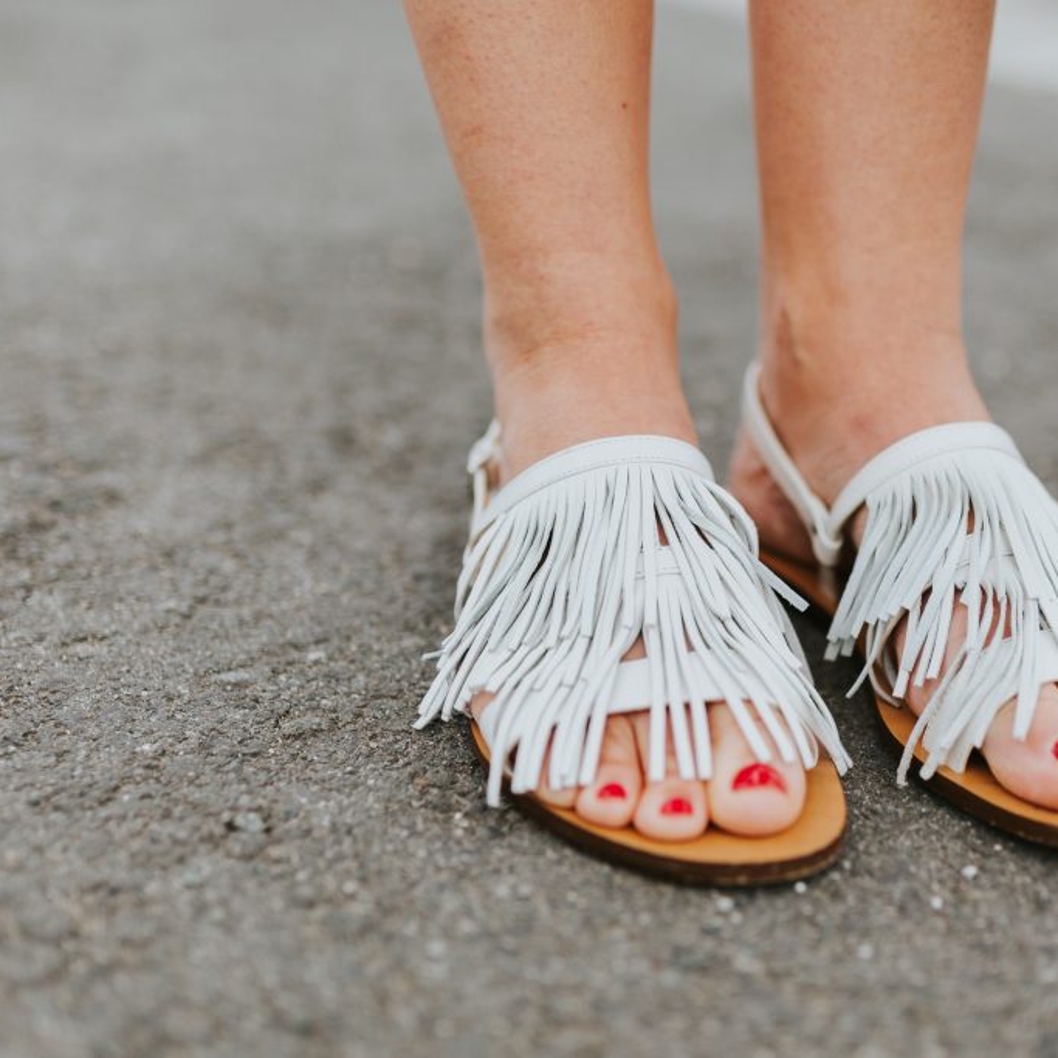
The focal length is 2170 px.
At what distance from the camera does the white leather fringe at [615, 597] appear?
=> 62.5 centimeters.
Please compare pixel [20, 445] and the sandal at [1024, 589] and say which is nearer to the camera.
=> The sandal at [1024, 589].
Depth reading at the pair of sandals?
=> 62.0 centimeters.
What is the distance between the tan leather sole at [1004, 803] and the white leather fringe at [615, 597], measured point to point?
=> 12.6 centimeters.
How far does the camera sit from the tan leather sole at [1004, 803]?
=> 59.9 centimeters.
